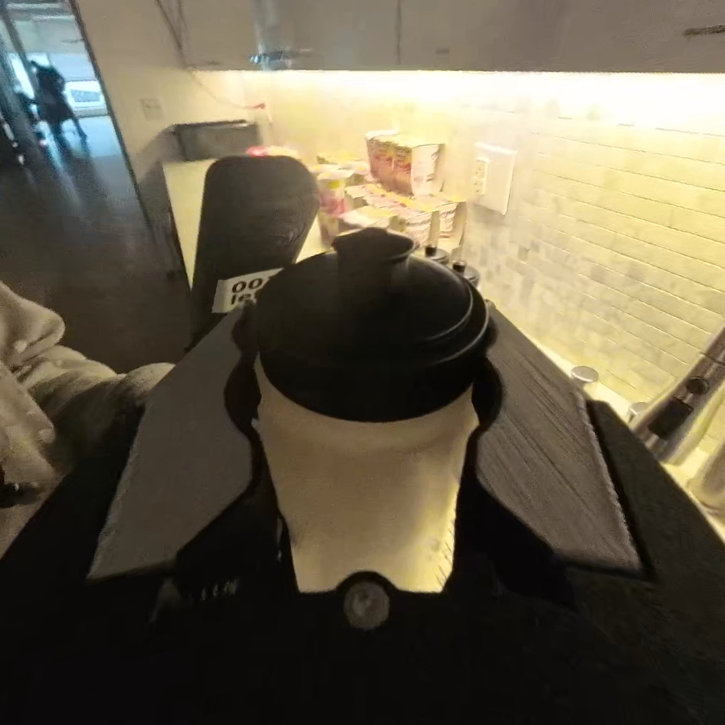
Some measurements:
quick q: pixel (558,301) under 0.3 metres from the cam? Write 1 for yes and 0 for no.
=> 0
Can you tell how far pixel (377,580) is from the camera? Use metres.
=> Close to 0.060 metres.
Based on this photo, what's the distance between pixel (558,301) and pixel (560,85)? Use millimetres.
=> Roughly 350 millimetres.
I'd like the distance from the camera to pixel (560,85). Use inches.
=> That's 23.8 inches.
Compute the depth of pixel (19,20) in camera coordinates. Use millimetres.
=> Maybe 4833 millimetres.
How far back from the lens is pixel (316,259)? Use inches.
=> Depth: 5.0 inches.
